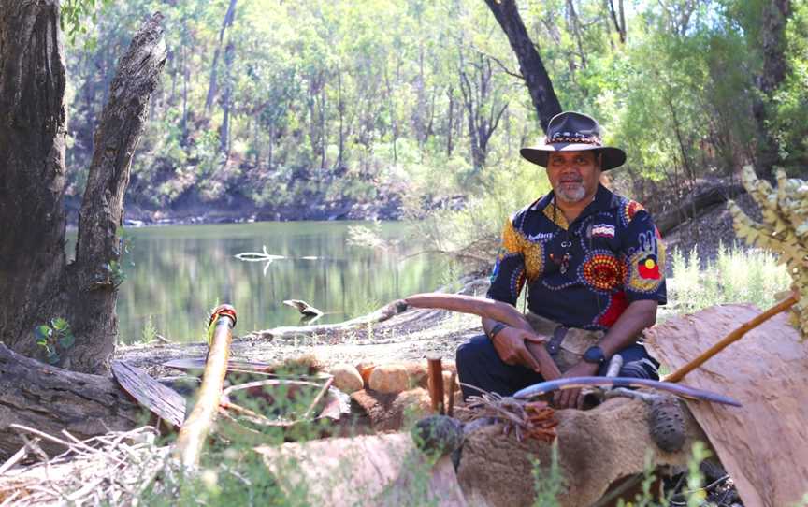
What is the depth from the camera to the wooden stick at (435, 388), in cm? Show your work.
Edge pixels: (434, 355), (438, 413)
Actual span across the view ≈ 19.8 cm
Apparent span = sqrt((438 - 434)^2 + (413 - 355)^2) = 58 px
Focal length ≈ 1040 px
Depth = focal length * actual span / apparent span = 1040 * 19.8 / 58 = 355.0 cm
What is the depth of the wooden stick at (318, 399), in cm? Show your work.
Edge pixels: (332, 377), (305, 419)
Actual span across the view ≈ 21.5 cm
Apparent span = sqrt((332 - 305)^2 + (419 - 377)^2) = 50 px
Depth = focal length * actual span / apparent span = 1040 * 21.5 / 50 = 447.2 cm
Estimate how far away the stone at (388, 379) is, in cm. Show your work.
Edge pixels: (367, 381), (410, 381)
Actual span across the view ≈ 19.8 cm
Apparent span = 410 - 367 = 43 px
Depth = focal length * actual span / apparent span = 1040 * 19.8 / 43 = 478.9 cm
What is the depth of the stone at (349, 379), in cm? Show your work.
Edge pixels: (332, 381), (364, 381)
Actual span across the view ≈ 15.0 cm
Apparent span = 364 - 332 = 32 px
Depth = focal length * actual span / apparent span = 1040 * 15.0 / 32 = 487.5 cm
